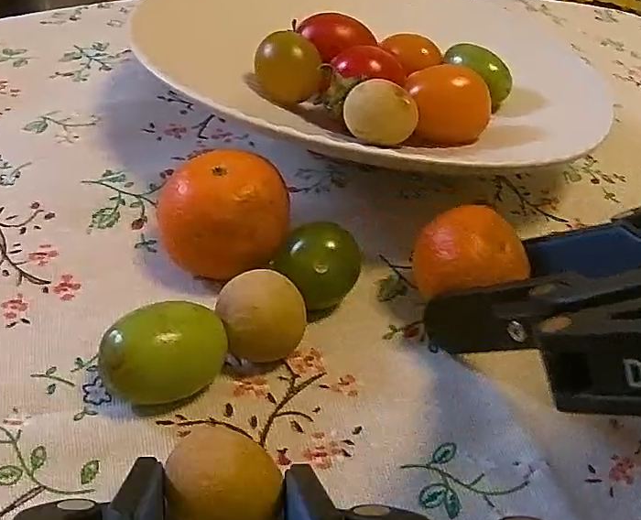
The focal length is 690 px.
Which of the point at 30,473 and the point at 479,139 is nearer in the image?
the point at 30,473

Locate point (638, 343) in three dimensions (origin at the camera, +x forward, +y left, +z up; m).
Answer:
(0.117, -0.060, -0.014)

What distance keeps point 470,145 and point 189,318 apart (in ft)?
0.484

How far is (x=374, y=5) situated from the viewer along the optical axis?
1.168ft

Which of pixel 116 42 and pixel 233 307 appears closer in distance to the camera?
pixel 233 307

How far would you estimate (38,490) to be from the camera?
0.510 feet

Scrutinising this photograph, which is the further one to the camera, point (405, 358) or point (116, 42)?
point (116, 42)

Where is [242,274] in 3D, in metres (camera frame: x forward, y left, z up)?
(0.199, 0.023, -0.004)

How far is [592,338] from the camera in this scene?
126 mm

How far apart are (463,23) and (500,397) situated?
228mm

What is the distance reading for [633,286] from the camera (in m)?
0.133

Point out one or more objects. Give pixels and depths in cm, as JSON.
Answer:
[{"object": "plate", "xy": [207, 62], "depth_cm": 28.0}, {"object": "small tan fruit", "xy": [222, 483], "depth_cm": 13.9}]

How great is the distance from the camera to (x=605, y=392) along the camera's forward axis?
12.7cm

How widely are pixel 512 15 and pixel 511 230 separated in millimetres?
192

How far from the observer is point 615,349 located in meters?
0.122

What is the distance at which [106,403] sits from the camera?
17.9 centimetres

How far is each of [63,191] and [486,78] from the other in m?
0.185

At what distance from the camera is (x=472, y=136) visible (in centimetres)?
26.9
